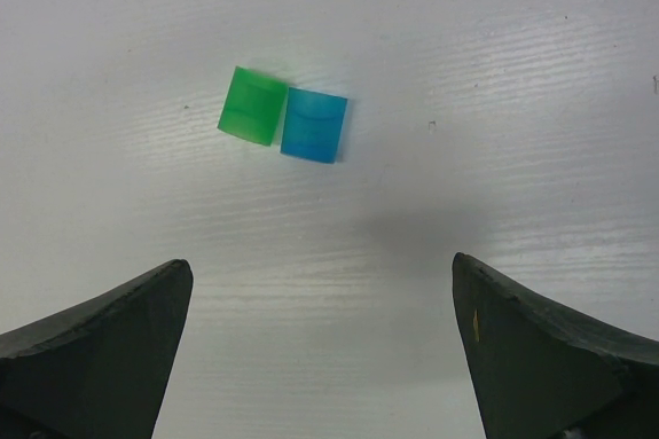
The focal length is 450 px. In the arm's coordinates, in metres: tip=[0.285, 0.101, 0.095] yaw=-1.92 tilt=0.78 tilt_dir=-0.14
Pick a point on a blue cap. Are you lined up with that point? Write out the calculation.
Blue cap: at (314, 115)
Spot straight below the gripper: (355, 232)
Offset right in the picture ≈ -0.016 m
Offset up in the picture ≈ 0.055 m
Picture right, in the arm's axes = (cos(yaw), sin(yaw)) = (cos(-1.92), sin(-1.92)) = (-0.342, -0.940)
Picture up, in the arm's axes = (-sin(yaw), cos(yaw)) = (0.940, -0.342)
Move = offset right × picture right + offset up × picture up = -0.016 × (-0.342, -0.940) + 0.055 × (0.940, -0.342) = (0.057, -0.004) m
Goal = tip + move = (0.285, 0.101) + (0.057, -0.004) = (0.342, 0.097) m
Distance to move = √(0.057² + (-0.004)²) = 0.057 m
Lined up (within 0.02 m)? 0.057 ≥ 0.02, so no
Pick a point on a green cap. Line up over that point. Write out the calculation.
Green cap: at (256, 98)
Spot straight below the gripper: (355, 232)
Offset right in the picture ≈ -0.043 m
Offset up in the picture ≈ 0.063 m
Picture right, in the arm's axes = (cos(yaw), sin(yaw)) = (cos(-1.92), sin(-1.92)) = (-0.342, -0.940)
Picture up, in the arm's axes = (-sin(yaw), cos(yaw)) = (0.940, -0.342)
Move = offset right × picture right + offset up × picture up = -0.043 × (-0.342, -0.940) + 0.063 × (0.940, -0.342) = (0.074, 0.019) m
Goal = tip + move = (0.285, 0.101) + (0.074, 0.019) = (0.359, 0.120) m
Distance to move = √(0.074² + 0.019²) = 0.076 m
Already lined up (within 0.02 m)? 0.076 ≥ 0.02, so no
